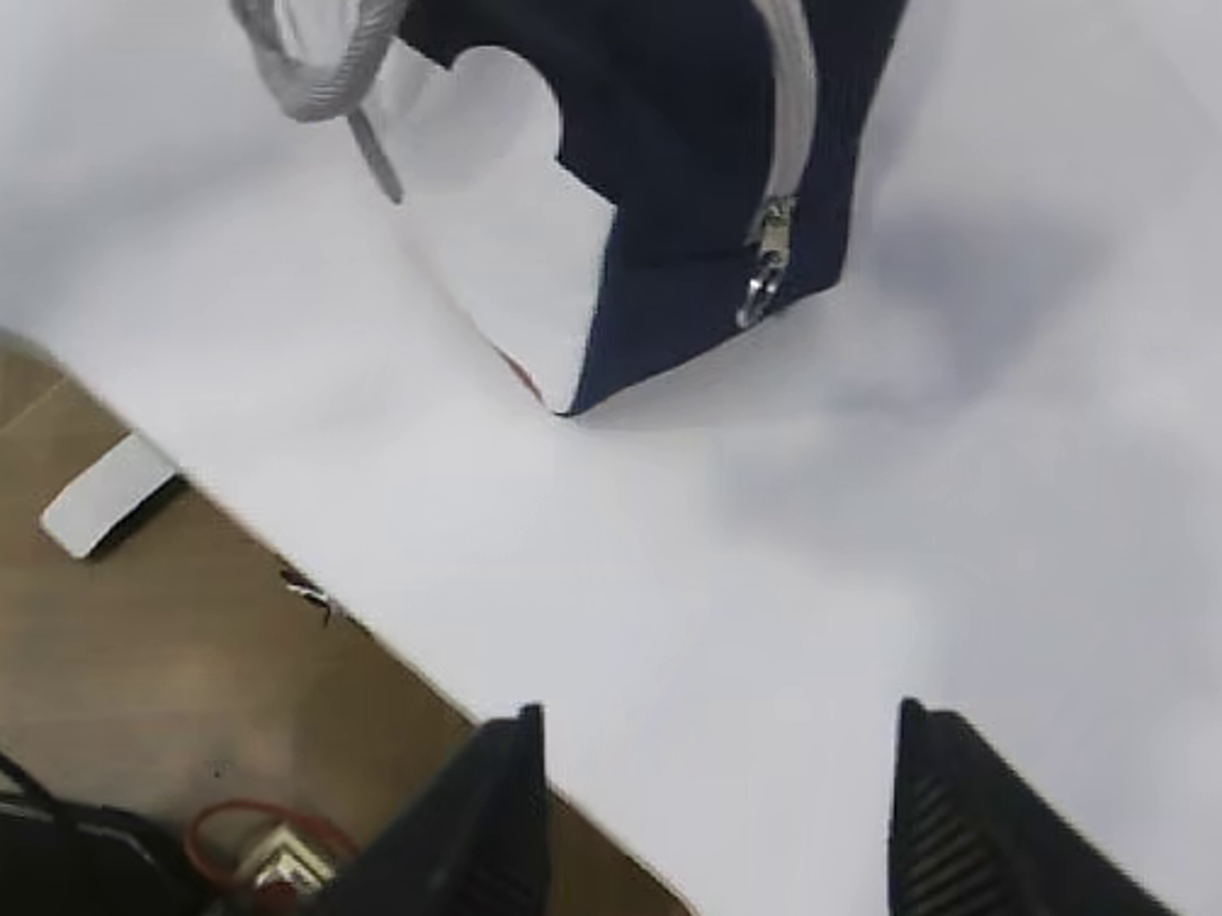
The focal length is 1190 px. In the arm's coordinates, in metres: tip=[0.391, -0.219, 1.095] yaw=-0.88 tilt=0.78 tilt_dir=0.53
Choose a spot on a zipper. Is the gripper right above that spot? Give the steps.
Zipper: at (798, 83)
Spot straight below the gripper: (564, 912)
Error right in the image ~ 0.047 m
Error up in the image ~ 0.209 m
Image right, in the arm's axes = (cos(yaw), sin(yaw)) = (cos(-0.88), sin(-0.88)) = (0.637, -0.771)
Image up, in the arm's axes = (-sin(yaw), cos(yaw)) = (0.771, 0.637)
Move = error right * image right + error up * image up = 0.047 * (0.637, -0.771) + 0.209 * (0.771, 0.637) = (0.191, 0.097) m
Goal = tip + move = (0.391, -0.219) + (0.191, 0.097) = (0.582, -0.122) m
Distance to move = sqrt(0.191**2 + 0.097**2) = 0.214 m
Lined up (within 0.02 m)? 0.214 >= 0.02, so no
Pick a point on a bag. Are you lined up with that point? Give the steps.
Bag: at (710, 110)
Spot straight below the gripper: (564, 912)
Error right in the image ~ 0.023 m
Error up in the image ~ 0.198 m
Image right, in the arm's axes = (cos(yaw), sin(yaw)) = (cos(-0.88), sin(-0.88)) = (0.637, -0.771)
Image up, in the arm's axes = (-sin(yaw), cos(yaw)) = (0.771, 0.637)
Move = error right * image right + error up * image up = 0.023 * (0.637, -0.771) + 0.198 * (0.771, 0.637) = (0.167, 0.108) m
Goal = tip + move = (0.391, -0.219) + (0.167, 0.108) = (0.558, -0.111) m
Distance to move = sqrt(0.167**2 + 0.108**2) = 0.199 m
Lined up (within 0.02 m)? 0.199 >= 0.02, so no
